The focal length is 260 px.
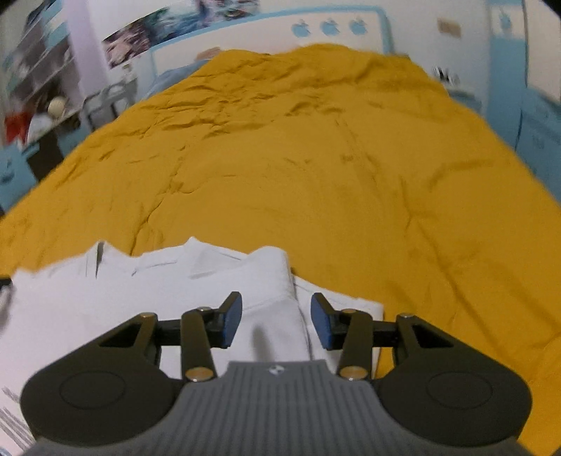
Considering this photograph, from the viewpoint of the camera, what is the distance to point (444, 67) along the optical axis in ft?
3.838

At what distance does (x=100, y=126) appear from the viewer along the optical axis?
4.890ft

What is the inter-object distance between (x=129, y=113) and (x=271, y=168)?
98.3 cm

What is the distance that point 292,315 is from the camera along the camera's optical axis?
0.160 metres

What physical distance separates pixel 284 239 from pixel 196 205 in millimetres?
147

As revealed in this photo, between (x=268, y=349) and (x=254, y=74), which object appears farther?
(x=254, y=74)

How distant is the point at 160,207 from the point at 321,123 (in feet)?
1.210

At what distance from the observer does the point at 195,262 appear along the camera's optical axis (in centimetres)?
21.5

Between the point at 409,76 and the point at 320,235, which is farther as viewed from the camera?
the point at 409,76

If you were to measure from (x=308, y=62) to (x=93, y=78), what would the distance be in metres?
1.738

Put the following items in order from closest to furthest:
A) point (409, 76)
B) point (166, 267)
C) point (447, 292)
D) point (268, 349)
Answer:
point (268, 349) < point (447, 292) < point (166, 267) < point (409, 76)

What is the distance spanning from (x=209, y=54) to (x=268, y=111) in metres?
1.161

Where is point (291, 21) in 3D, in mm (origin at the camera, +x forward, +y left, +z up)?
(1174, -80, 1279)

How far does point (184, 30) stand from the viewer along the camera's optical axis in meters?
1.281

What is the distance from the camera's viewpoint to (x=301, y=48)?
1.049 meters

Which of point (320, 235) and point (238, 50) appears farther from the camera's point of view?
point (238, 50)

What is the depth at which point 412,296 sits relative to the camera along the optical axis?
0.588ft

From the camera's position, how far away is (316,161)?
14.73 inches

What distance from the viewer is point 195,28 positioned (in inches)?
50.07

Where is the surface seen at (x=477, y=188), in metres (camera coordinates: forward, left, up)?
(0.269, -0.264, 0.064)

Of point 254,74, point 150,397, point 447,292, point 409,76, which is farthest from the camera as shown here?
point 254,74

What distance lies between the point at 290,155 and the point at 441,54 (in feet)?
5.294

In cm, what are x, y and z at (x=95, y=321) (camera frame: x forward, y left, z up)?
(18.3, 16.2, -7.6)
